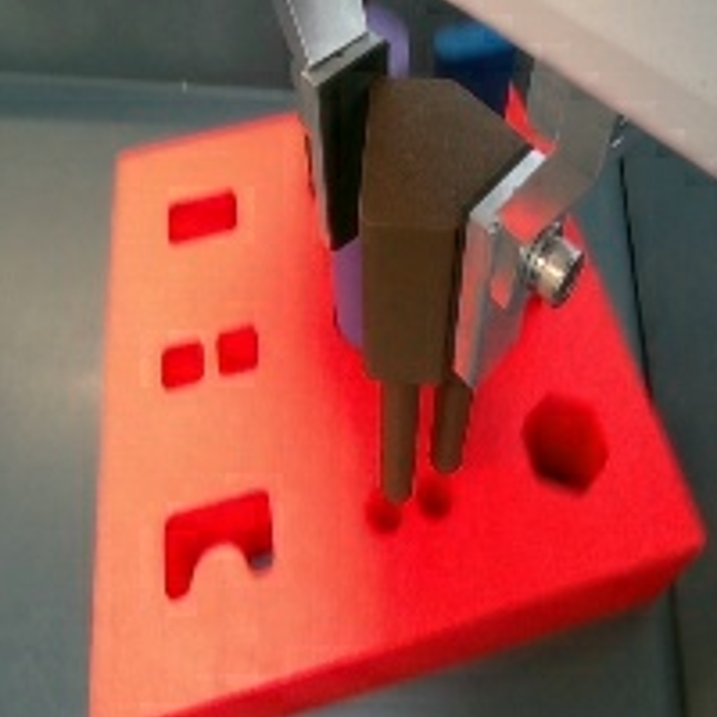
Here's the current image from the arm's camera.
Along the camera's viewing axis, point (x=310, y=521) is 0.22 m out.
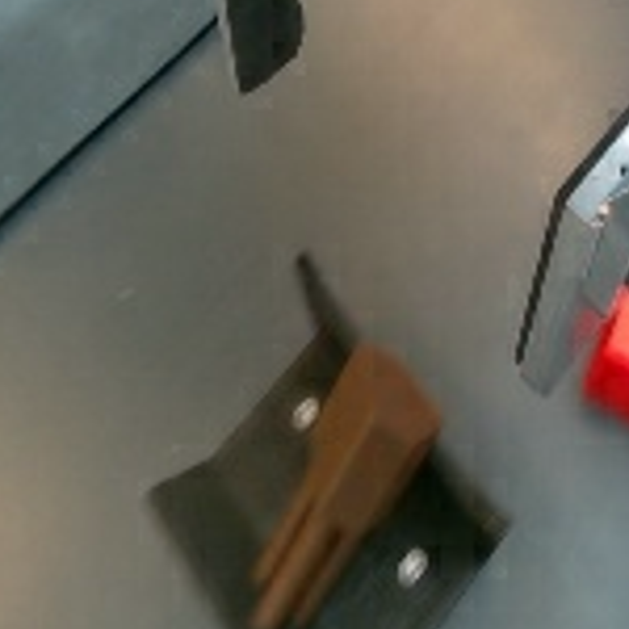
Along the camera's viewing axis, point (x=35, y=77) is 0.38 m out.
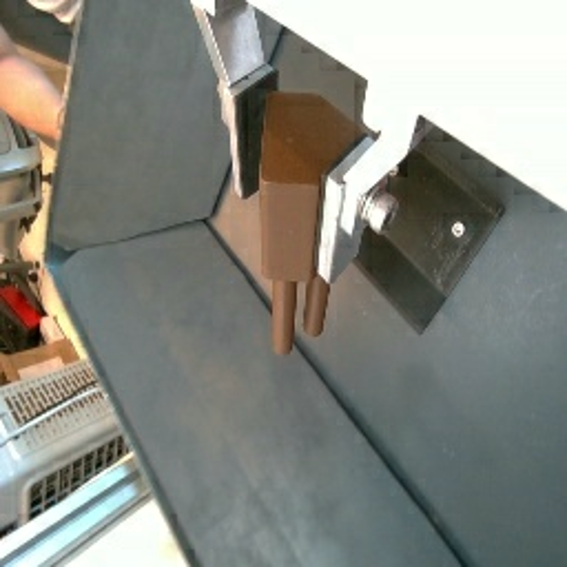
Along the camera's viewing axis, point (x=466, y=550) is 0.35 m out.
